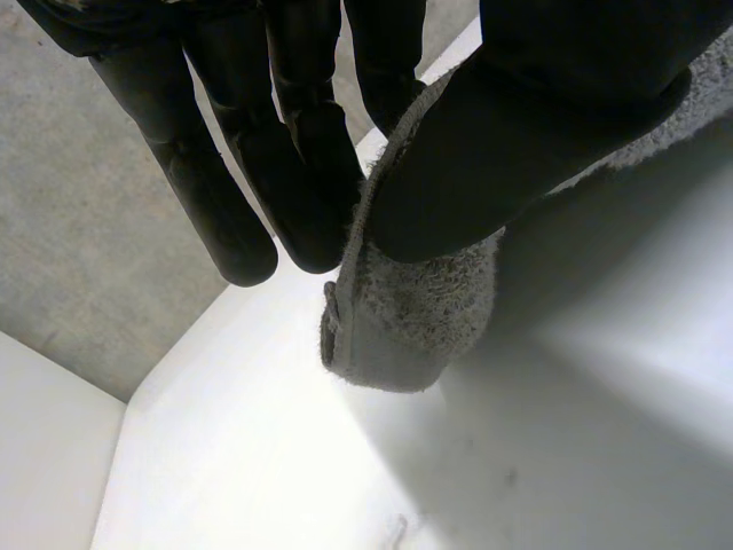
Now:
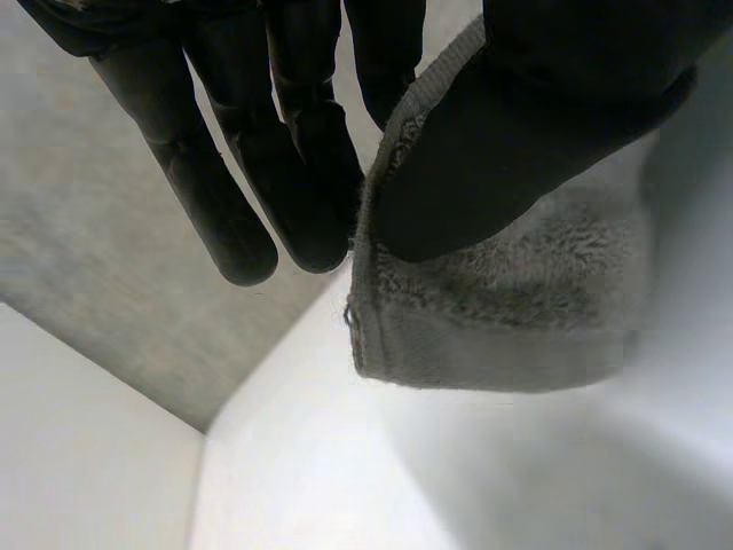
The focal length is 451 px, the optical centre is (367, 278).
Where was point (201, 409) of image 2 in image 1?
[122, 379]
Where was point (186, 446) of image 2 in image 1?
[104, 416]
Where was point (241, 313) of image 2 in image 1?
[165, 278]
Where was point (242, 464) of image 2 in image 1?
[159, 430]
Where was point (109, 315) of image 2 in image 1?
[14, 278]
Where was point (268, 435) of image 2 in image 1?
[186, 400]
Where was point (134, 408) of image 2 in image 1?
[45, 377]
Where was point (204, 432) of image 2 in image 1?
[126, 401]
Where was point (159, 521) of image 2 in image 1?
[66, 492]
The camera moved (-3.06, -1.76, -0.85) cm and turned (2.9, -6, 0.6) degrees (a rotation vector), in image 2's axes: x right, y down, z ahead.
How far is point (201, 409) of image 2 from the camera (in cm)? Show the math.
Same point in image 1: (122, 379)
Lens distortion: small
Without the rotation = (122, 379) rotated by (-2.9, 6, -0.6) degrees = (179, 400)
Parallax in x = 179 - 201 = -22 px
Pixels from centre = 179 - 367 = -188 px
Depth = (focal length * move right - pixels from centre * move ahead) / parallax = (451 * (-3.06) - (-188) * (-0.85)) / (-22) = (-1380.06 - 159.8) / (-22) = -1539.86 / (-22) = 70.0 cm
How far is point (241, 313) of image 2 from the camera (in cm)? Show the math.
Same point in image 1: (165, 278)
Lens distortion: small
Without the rotation = (165, 278) rotated by (-2.9, 6, -0.6) degrees = (219, 302)
Parallax in x = 219 - 241 = -22 px
Pixels from centre = 219 - 367 = -148 px
Depth = (focal length * move right - pixels from centre * move ahead) / parallax = (451 * (-3.06) - (-148) * (-0.85)) / (-22) = (-1380.06 - 125.8) / (-22) = -1505.86 / (-22) = 68.4 cm
